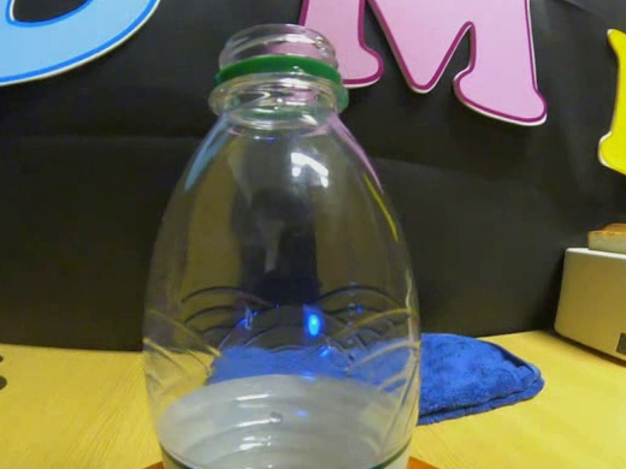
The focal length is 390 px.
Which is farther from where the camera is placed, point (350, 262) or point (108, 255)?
point (108, 255)

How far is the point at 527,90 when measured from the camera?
0.412 metres

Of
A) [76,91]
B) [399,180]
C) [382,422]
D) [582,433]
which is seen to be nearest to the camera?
[382,422]

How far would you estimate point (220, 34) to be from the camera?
0.336 m

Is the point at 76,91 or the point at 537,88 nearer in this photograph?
the point at 76,91

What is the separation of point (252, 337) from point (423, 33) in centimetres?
43.4

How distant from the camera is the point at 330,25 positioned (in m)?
0.349

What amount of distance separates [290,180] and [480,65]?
0.438 metres

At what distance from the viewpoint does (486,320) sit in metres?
0.496

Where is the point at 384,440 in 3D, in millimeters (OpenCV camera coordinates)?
(16, 49, 70)

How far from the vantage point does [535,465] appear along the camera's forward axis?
0.188 m

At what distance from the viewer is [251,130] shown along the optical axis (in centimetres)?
8.4

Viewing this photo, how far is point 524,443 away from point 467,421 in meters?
0.057

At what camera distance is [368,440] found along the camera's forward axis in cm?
6.8

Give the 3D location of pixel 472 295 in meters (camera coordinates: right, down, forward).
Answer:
(0.215, 0.087, 0.478)

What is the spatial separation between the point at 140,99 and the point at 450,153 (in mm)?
344

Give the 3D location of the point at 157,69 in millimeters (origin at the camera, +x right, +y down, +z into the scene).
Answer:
(-151, -194, 332)

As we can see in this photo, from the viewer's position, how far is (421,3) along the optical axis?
0.359 metres

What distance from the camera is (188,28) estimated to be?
32.8 centimetres

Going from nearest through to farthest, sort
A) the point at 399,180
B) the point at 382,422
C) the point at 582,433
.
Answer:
the point at 382,422 < the point at 582,433 < the point at 399,180

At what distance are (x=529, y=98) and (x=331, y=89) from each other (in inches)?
17.87

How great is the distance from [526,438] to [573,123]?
1.589 feet

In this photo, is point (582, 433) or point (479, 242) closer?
point (582, 433)
